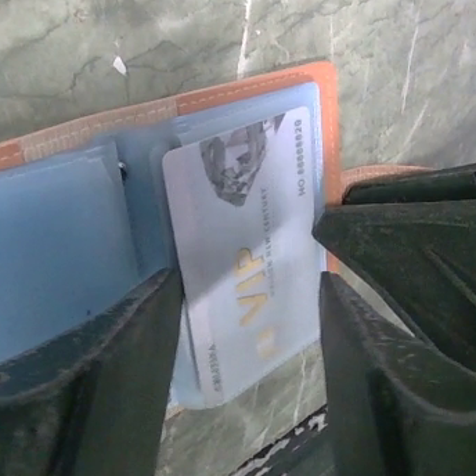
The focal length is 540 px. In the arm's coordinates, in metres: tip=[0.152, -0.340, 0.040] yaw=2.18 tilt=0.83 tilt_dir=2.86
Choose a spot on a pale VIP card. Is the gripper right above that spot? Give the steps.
Pale VIP card: at (240, 184)
Spot straight below the gripper: (236, 264)
Error right in the image ≈ 0.003 m
Error up in the image ≈ 0.025 m
Image right, in the arm's axes = (cos(yaw), sin(yaw)) = (cos(2.18), sin(2.18)) = (-0.572, 0.820)
Image up, in the arm's axes = (-sin(yaw), cos(yaw)) = (-0.820, -0.572)
Move = error right × image right + error up × image up = 0.003 × (-0.572, 0.820) + 0.025 × (-0.820, -0.572) = (-0.022, -0.012) m
Goal = tip + move = (0.152, -0.340) + (-0.022, -0.012) = (0.130, -0.352) m
Distance to move = √((-0.022)² + (-0.012)²) = 0.025 m
Lined up (within 0.02 m)? 0.025 ≥ 0.02, so no
